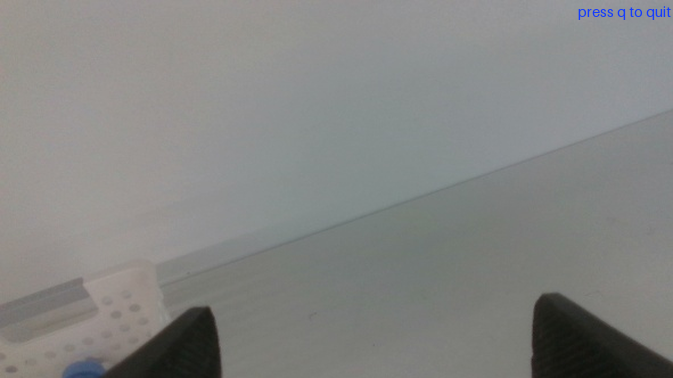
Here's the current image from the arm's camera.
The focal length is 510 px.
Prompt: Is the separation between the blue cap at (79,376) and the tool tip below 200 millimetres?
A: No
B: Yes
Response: A

